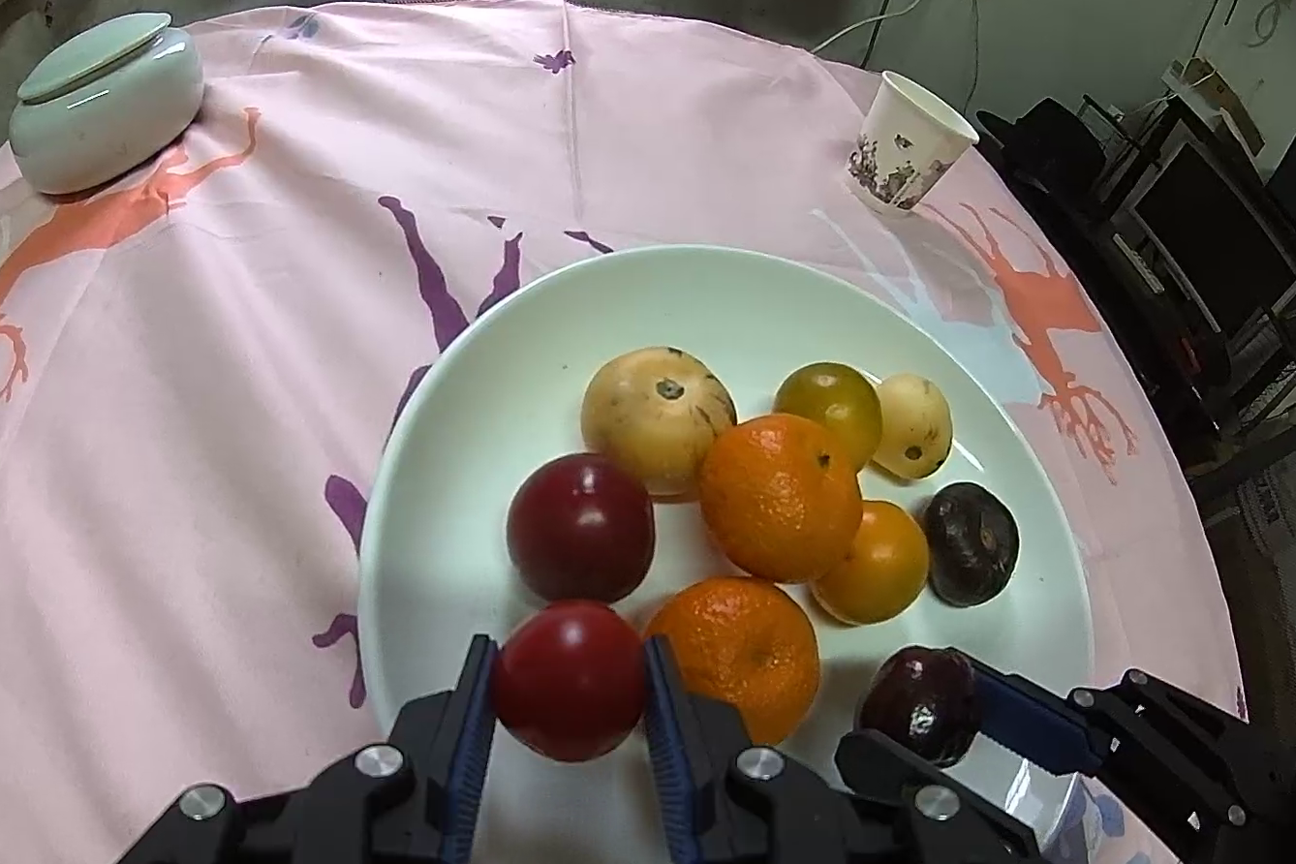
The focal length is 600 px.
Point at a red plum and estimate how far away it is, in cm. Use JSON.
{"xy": [568, 693], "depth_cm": 10.4}
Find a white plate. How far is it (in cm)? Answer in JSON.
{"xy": [410, 484], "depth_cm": 14.9}
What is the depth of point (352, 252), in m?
0.23
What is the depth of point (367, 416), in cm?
19.0
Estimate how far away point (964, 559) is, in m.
0.17
